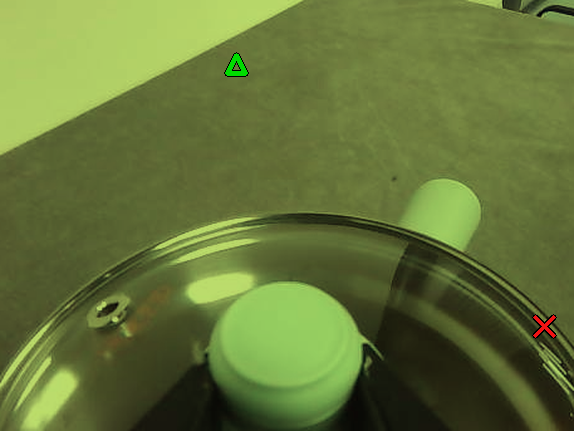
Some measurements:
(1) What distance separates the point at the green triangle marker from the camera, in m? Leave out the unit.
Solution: 0.610
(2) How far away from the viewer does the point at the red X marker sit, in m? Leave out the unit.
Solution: 0.162
